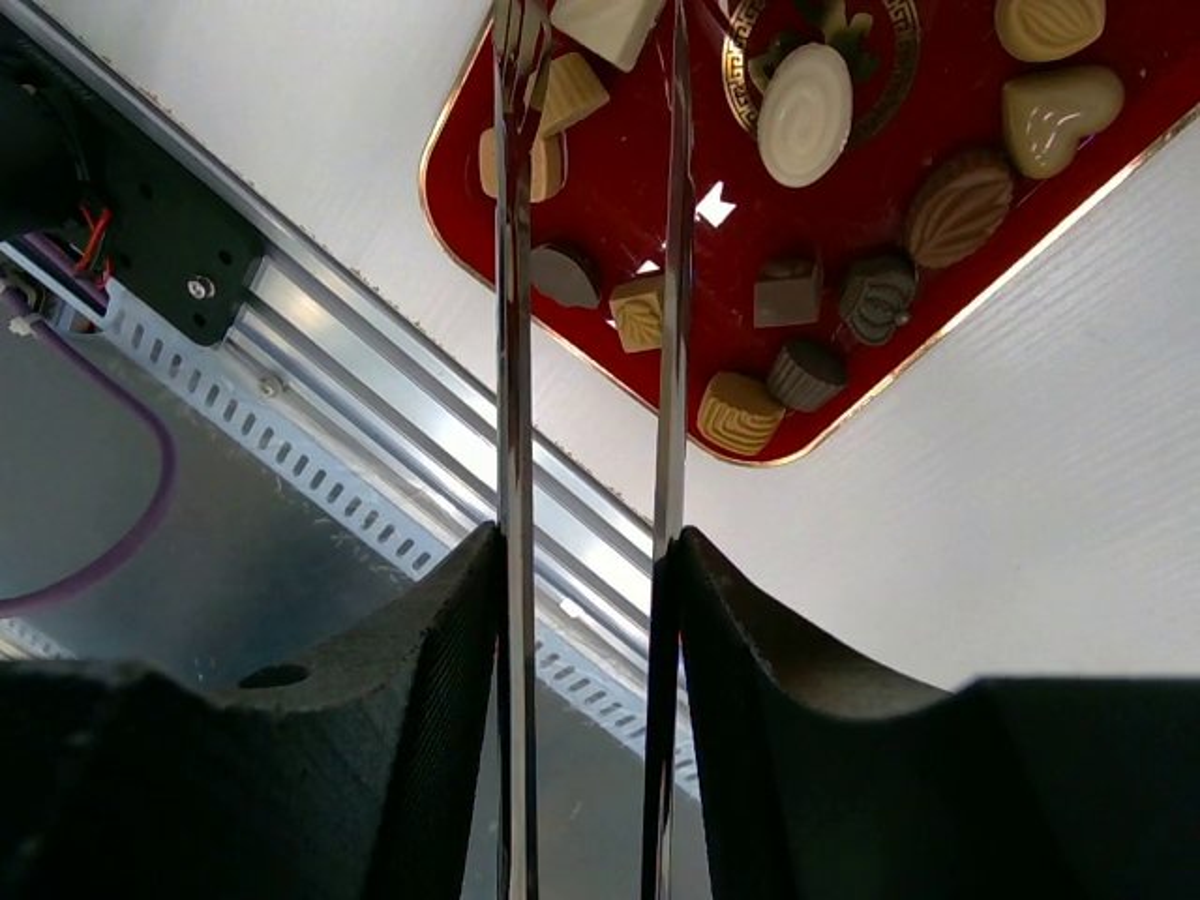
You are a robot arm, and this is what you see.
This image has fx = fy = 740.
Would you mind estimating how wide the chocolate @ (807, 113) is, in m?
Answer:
Looks like 0.026 m.
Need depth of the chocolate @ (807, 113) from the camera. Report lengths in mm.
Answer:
207 mm or so.
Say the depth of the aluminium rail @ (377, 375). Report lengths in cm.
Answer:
I'd estimate 32.5 cm.
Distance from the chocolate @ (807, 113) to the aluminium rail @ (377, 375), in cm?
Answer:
My estimate is 20.7 cm.
